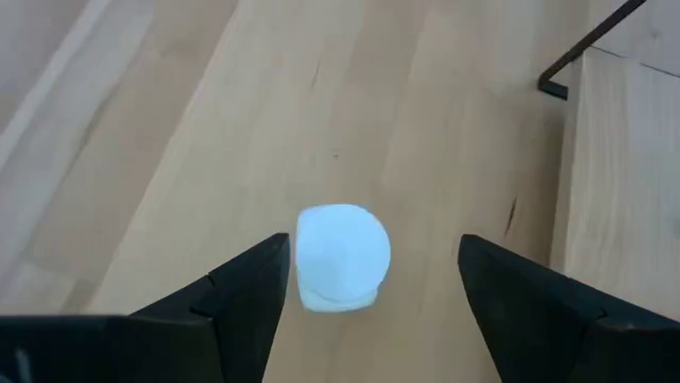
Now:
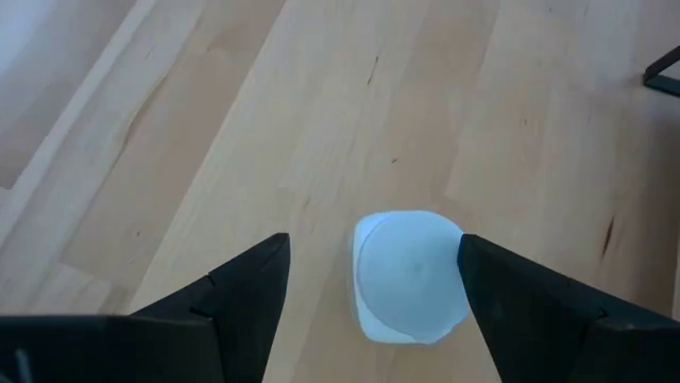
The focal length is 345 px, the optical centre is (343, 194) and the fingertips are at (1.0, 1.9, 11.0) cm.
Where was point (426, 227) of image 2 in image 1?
[356, 218]
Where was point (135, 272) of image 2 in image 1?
[98, 268]
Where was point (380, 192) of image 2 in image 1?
[323, 184]
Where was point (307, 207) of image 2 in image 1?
[258, 201]
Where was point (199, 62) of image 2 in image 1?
[153, 67]
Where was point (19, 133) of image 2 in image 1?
out of view
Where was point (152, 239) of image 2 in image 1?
[114, 237]
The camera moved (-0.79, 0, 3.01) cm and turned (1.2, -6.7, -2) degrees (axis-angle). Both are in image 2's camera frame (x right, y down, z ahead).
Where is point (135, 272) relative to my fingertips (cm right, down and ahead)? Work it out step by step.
Same point in image 1: (98, 268)
Lens distortion: small
With the camera's turn undone = (98, 268) rotated by (-1.2, 6.7, 2) degrees = (151, 263)
Shift in x = 151 - 135 = 16 px
Pixels from centre = 151 - 343 = -192 px
Depth = (focal length · move right - pixels from centre · move ahead) / shift = (345 · (-0.79) - (-192) · 3.01) / 16 = (-272.55 - (-577.92)) / 16 = 305.37 / 16 = 19.1 cm
Right of the camera = (x - centre x) · depth / focal length = (135 - 343) · 19.1 / 345 = -11.5 cm
Down from the camera = (y - centre y) · depth / focal length = (272 - 194) · 19.1 / 345 = 4.3 cm
Offset = (right, down, depth) - fingertips = (-11.5, 4.3, 19.1) - (1.0, 1.9, 11.0) = (-12.5, 2.4, 8.1) cm
Would the fingertips close on that exact spot? no
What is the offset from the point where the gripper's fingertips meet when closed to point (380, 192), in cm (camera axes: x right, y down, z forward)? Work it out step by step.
Same point in image 1: (323, 184)
Lens distortion: small
With the camera's turn undone = (323, 184) rotated by (-1.2, 6.7, 2) degrees = (364, 191)
Shift in x = 364 - 380 = -16 px
Pixels from centre = 364 - 343 = 21 px
Depth = (focal length · move right - pixels from centre · move ahead) / shift = (345 · (-0.79) - 21 · 3.01) / (-16) = (-272.55 - 63.21) / (-16) = -335.76 / (-16) = 21.0 cm
Right of the camera = (x - centre x) · depth / focal length = (380 - 343) · 21.0 / 345 = 2.3 cm
Down from the camera = (y - centre y) · depth / focal length = (192 - 194) · 21.0 / 345 = -0.1 cm
Offset = (right, down, depth) - fingertips = (2.3, -0.1, 21.0) - (1.0, 1.9, 11.0) = (1.3, -2.0, 10.0) cm
Would the fingertips close on that exact spot? no
